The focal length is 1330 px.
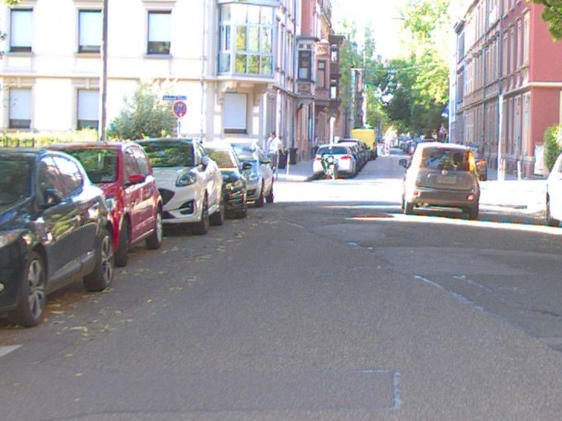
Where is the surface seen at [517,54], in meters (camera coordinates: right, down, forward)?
(11.58, -7.29, 64.62)

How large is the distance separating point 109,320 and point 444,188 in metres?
16.7

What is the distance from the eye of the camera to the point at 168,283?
1489 centimetres

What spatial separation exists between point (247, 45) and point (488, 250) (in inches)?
1675

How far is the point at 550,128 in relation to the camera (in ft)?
182

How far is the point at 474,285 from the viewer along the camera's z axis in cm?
1402

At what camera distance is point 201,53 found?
60727 mm

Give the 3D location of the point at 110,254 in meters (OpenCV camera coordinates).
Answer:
(-1.75, 0.43, 14.38)

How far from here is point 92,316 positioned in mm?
12196

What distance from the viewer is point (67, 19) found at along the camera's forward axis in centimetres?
6211

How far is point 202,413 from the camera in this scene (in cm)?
782

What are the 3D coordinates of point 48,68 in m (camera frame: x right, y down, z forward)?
(-10.43, -6.16, 62.49)

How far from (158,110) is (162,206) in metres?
34.4

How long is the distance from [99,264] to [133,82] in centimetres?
4803

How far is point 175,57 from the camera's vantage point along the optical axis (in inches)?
2400

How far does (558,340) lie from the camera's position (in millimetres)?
10382
